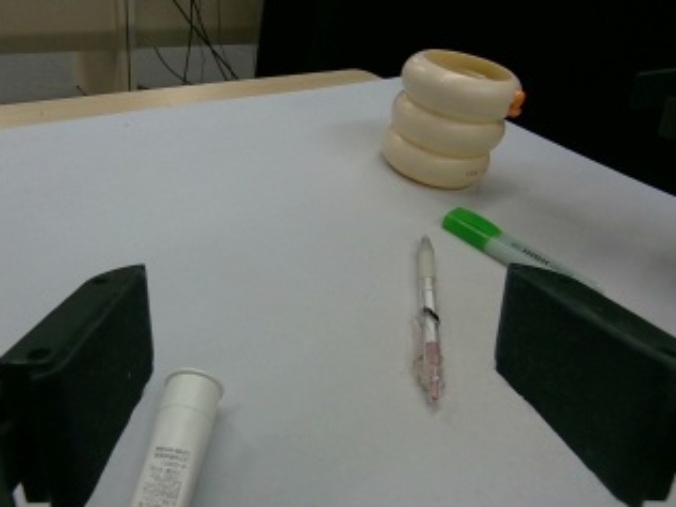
How wide should I open the fingers to get around the cream pen holder at pixel (x=456, y=101), in inches?

3.7

I want to know how far the white tube at pixel (x=187, y=413) is from the camera. [inches]

7.3

From the white tube at pixel (x=187, y=413), how far is the cream pen holder at pixel (x=456, y=101), in inches?

12.4

